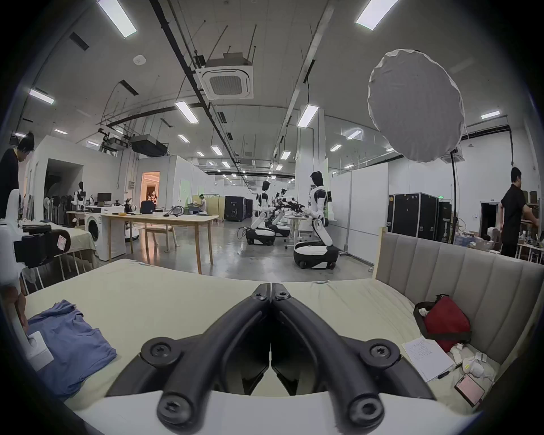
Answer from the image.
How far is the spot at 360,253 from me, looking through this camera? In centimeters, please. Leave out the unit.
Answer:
272.0
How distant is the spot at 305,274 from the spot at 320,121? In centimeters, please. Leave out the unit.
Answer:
612.4
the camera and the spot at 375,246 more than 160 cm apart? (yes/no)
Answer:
Yes.
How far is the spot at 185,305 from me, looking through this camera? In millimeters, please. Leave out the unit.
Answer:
605
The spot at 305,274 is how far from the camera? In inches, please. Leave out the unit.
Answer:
86.1
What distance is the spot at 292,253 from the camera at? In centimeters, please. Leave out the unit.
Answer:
327.4
